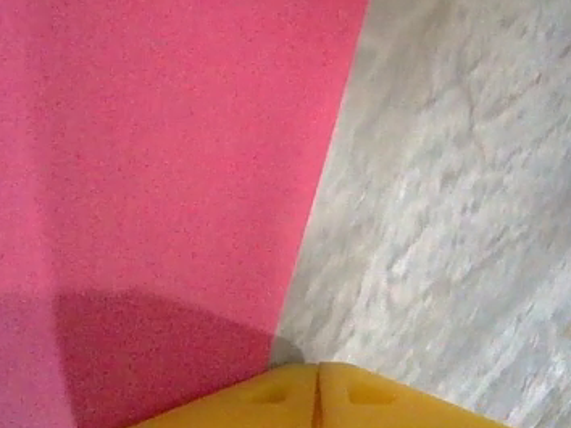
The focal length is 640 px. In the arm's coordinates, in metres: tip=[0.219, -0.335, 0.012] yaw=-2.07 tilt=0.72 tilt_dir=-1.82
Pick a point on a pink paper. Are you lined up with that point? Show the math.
Pink paper: at (105, 44)
Going straight down, the gripper lands at: (307, 396)
Error right in the picture ≈ -0.026 m
Error up in the picture ≈ 0.054 m
Picture right, in the arm's axes = (cos(yaw), sin(yaw)) = (cos(-2.07), sin(-2.07)) = (-0.479, -0.878)
Picture up, in the arm's axes = (-sin(yaw), cos(yaw)) = (0.878, -0.479)
Move = error right · picture right + error up · picture up = -0.026 · (-0.479, -0.878) + 0.054 · (0.878, -0.479) = (0.060, -0.003) m
New position = tip + move = (0.219, -0.335) + (0.060, -0.003) = (0.279, -0.338) m
Length of the move = √(0.060² + (-0.003)²) = 0.060 m
Lined up (within 0.02 m)? 0.060 ≥ 0.02, so no
